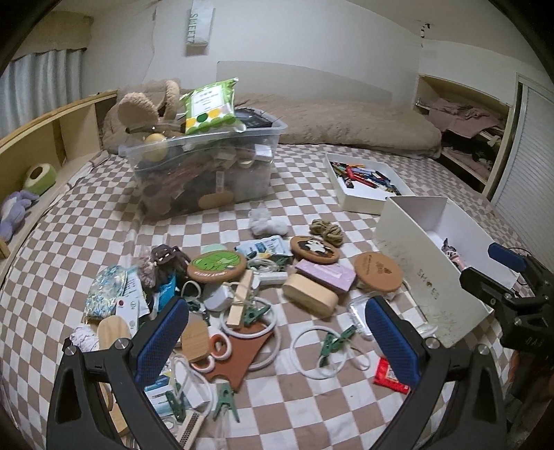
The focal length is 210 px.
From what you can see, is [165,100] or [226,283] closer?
[226,283]

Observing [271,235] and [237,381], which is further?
[271,235]

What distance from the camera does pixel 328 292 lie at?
0.295 meters

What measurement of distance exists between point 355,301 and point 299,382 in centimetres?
15.7

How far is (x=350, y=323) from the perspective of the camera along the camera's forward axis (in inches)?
11.62

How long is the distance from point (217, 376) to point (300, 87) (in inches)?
51.71

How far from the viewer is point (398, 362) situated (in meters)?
0.066

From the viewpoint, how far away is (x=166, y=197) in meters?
0.437

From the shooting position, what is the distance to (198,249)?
0.397 meters

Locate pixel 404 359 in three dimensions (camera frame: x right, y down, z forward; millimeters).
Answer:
(51, 48, 62)

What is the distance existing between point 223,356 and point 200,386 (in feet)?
0.170

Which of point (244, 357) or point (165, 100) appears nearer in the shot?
point (244, 357)

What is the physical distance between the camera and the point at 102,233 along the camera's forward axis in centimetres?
37.8

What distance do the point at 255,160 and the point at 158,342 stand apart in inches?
18.09

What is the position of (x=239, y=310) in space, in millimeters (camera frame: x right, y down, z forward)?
(-47, 98, 273)

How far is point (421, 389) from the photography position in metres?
0.041

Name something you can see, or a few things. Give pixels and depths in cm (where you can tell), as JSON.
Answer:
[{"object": "wooden block", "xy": [310, 290], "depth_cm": 29.6}, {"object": "full clear plastic bin", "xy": [204, 172]}, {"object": "green-print cork coaster", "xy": [216, 263], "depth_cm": 32.5}]

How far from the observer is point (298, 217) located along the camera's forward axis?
0.494 meters
